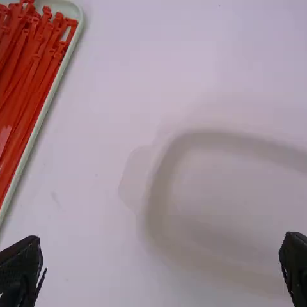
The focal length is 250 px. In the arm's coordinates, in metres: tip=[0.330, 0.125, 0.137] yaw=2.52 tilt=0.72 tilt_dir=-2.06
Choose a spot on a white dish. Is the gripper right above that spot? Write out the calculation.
White dish: at (243, 199)
Where the gripper would land: (182, 232)
Gap right in the picture: about 0.065 m
Gap up in the picture: about 0.033 m
Picture right, in the arm's axes = (cos(yaw), sin(yaw)) = (cos(2.52), sin(2.52)) = (-0.813, 0.582)
Picture up, in the arm's axes = (-sin(yaw), cos(yaw)) = (-0.582, -0.813)
Move = gap right * picture right + gap up * picture up = 0.065 * (-0.813, 0.582) + 0.033 * (-0.582, -0.813) = (-0.072, 0.011) m
Goal = tip + move = (0.330, 0.125) + (-0.072, 0.011) = (0.258, 0.136) m
Distance to move = sqrt((-0.072)^2 + 0.011^2) = 0.073 m
Lined up (within 0.02 m)? 0.073 >= 0.02, so no
